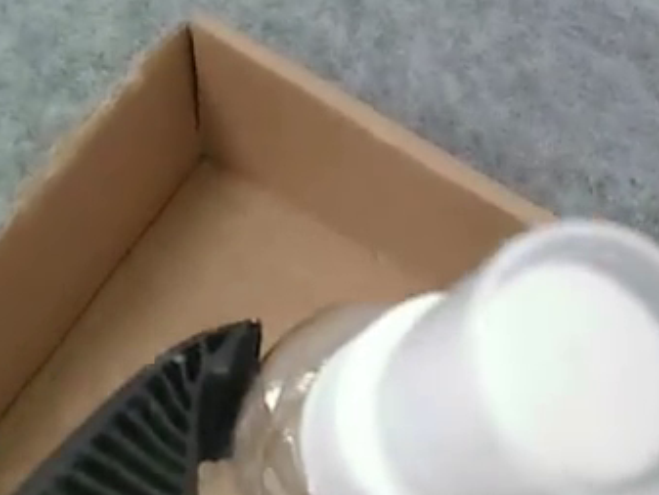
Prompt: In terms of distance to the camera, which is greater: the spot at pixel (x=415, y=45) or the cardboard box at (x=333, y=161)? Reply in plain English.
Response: Seen from the camera, of the spot at pixel (x=415, y=45) and the cardboard box at (x=333, y=161) the further one is the spot at pixel (x=415, y=45).

